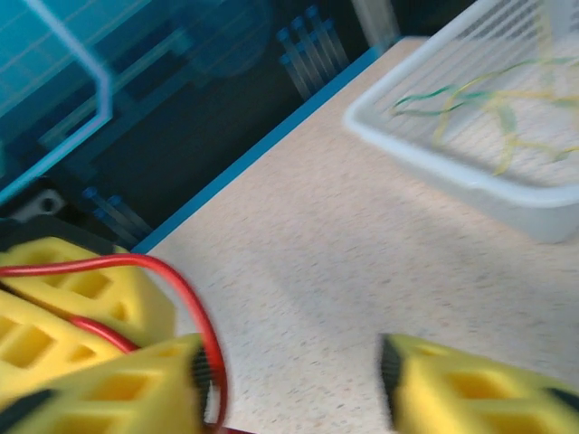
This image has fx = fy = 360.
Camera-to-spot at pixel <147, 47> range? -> It's 58.0 cm away.
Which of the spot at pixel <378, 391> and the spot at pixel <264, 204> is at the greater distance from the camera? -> The spot at pixel <264, 204> is further away.
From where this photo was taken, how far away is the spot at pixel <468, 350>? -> Roughly 27.6 cm from the viewpoint.
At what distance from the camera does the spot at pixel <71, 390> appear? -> The camera is 6.4 cm from the spot at pixel <71, 390>.
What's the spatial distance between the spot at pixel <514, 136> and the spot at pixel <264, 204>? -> Around 33.9 cm.
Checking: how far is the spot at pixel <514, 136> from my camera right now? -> 38.6 cm.
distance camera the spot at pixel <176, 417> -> I'd say 7.0 cm.
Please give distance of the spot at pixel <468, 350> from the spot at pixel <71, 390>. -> About 28.7 cm apart.
